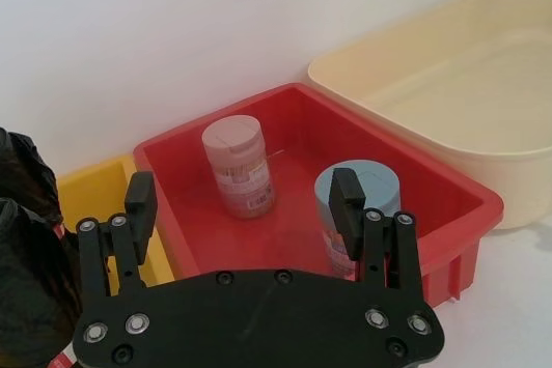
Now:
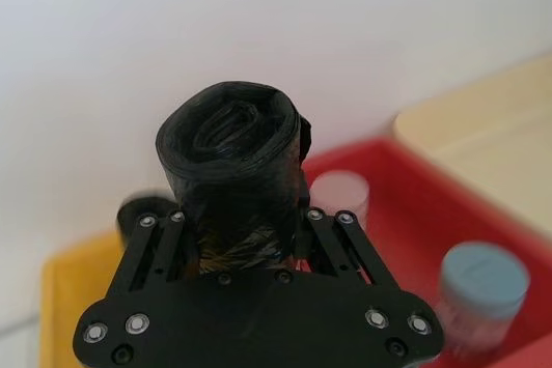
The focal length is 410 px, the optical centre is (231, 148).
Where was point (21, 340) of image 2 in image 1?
out of view
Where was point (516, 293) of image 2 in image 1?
[378, 195]
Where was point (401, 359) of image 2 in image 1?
on the gripper
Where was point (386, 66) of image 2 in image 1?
[288, 8]
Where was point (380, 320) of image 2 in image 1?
on the gripper
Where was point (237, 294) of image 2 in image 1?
on the gripper
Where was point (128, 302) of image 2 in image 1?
on the gripper
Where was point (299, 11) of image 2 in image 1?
out of view
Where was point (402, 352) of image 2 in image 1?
on the gripper
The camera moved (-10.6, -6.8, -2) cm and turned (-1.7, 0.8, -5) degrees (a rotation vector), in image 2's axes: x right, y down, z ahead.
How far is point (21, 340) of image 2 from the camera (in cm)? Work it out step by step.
In image 1: out of view, so can't triangulate
Depth by eye ≈ 38.1 cm
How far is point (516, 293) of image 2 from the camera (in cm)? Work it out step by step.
In image 1: (378, 195)
Lens distortion: small
Corrected for the turn = (378, 195) rotated by (1.7, -0.8, 5) degrees = (367, 195)
Parallax in x = 367 - 516 = -149 px
Pixels from centre = 367 - 231 = 136 px
Depth = (focal length × move right - pixels from centre × move ahead) / parallax = (410 × (-10.6) - 136 × (-2)) / (-149) = (-4346 - (-272)) / (-149) = -4074 / (-149) = 27.3 cm
